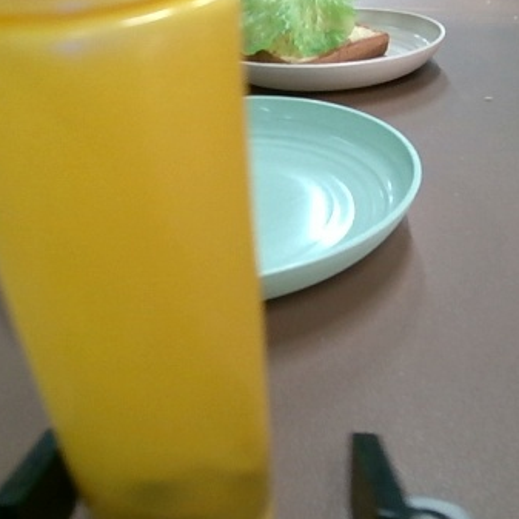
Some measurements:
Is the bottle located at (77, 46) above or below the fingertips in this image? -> above
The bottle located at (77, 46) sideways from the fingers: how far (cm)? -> 1.2 cm left
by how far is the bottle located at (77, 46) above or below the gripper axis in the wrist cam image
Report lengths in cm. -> 9.3 cm up
